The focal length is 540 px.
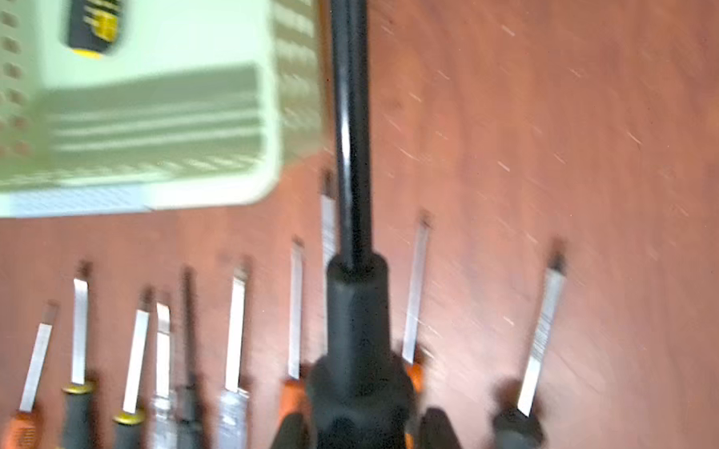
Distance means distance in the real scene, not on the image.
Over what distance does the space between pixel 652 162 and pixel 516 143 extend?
63mm

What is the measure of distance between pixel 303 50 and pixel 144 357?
0.683ft

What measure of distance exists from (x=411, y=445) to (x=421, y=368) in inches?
8.57

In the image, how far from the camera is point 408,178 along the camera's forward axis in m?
0.28

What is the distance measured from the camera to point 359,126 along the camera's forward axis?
7.3 centimetres

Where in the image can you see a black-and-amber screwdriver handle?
(358, 330)

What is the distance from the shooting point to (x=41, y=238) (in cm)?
36.0

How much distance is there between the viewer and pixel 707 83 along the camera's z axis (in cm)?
23.6

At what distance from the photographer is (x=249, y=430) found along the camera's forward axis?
1.116 feet

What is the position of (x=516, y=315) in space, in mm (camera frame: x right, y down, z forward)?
(80, 41, 282)

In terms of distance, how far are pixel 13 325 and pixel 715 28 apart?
17.49 inches

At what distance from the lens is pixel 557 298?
274mm

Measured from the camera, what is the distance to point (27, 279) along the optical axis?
369mm

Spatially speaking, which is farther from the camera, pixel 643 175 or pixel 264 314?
pixel 264 314

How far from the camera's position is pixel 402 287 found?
0.29m

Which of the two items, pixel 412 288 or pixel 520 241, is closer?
pixel 520 241

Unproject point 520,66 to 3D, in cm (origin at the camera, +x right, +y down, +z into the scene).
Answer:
(8.0, -7.3, 25.7)

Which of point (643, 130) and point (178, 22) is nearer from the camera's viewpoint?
point (643, 130)
